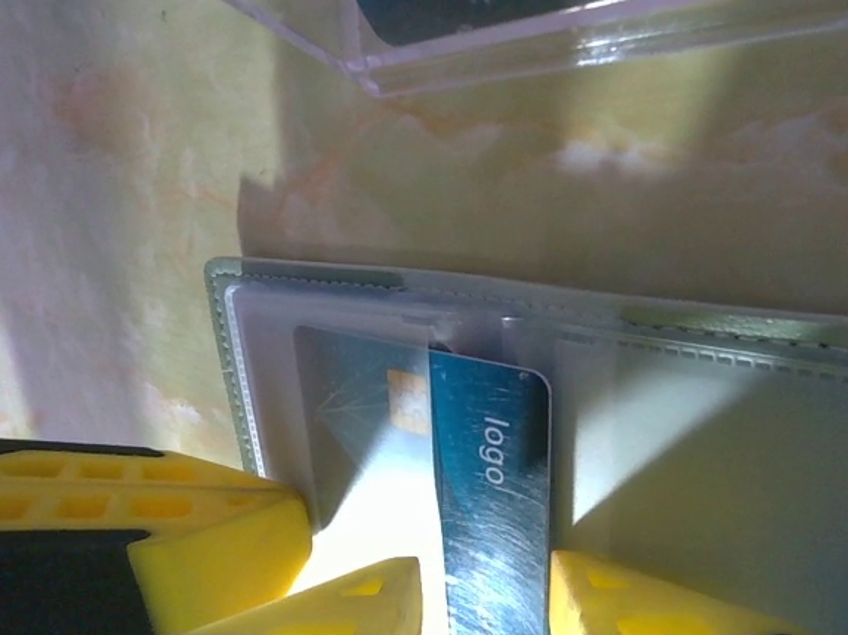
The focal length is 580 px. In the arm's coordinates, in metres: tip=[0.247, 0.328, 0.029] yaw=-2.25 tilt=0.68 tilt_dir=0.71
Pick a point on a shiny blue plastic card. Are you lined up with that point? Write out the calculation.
Shiny blue plastic card: pixel (495, 459)
Spot straight below the gripper: (504, 565)
Gap right in the image ~ -0.002 m
Gap up in the image ~ 0.020 m
Image right, in the arm's axes = (cos(yaw), sin(yaw)) = (cos(-2.25), sin(-2.25)) = (-0.628, -0.778)
Image up, in the arm's axes = (-sin(yaw), cos(yaw)) = (0.778, -0.628)
Move = gap right * image right + gap up * image up = -0.002 * (-0.628, -0.778) + 0.020 * (0.778, -0.628) = (0.017, -0.011) m
New position = tip + move = (0.247, 0.328) + (0.017, -0.011) = (0.264, 0.317) m
Length of the move = sqrt(0.017**2 + (-0.011)**2) = 0.02025 m
Lined up (within 0.02 m)? 0.02025 >= 0.02, so no
